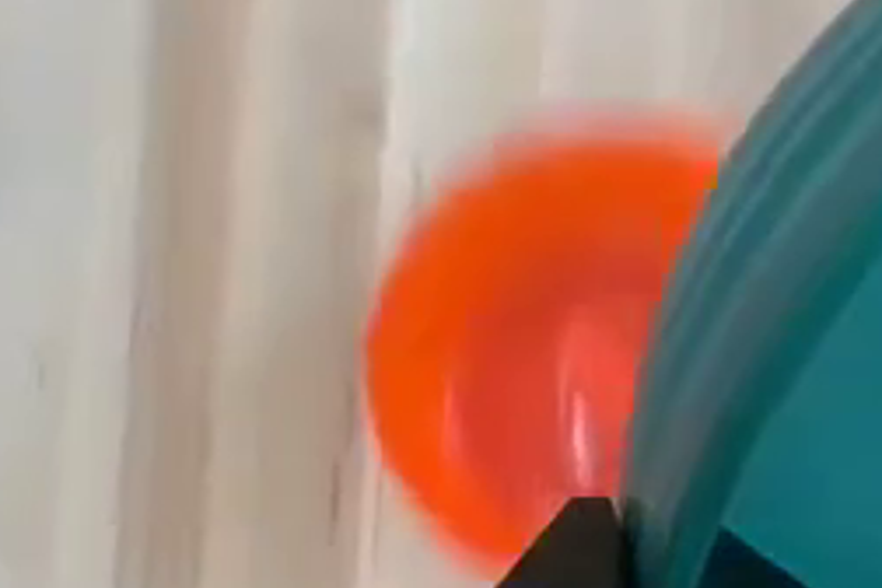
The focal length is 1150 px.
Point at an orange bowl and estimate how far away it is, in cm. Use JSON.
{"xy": [530, 271], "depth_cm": 32.0}
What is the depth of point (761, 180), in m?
0.10
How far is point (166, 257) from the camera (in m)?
0.34
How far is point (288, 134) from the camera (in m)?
0.34
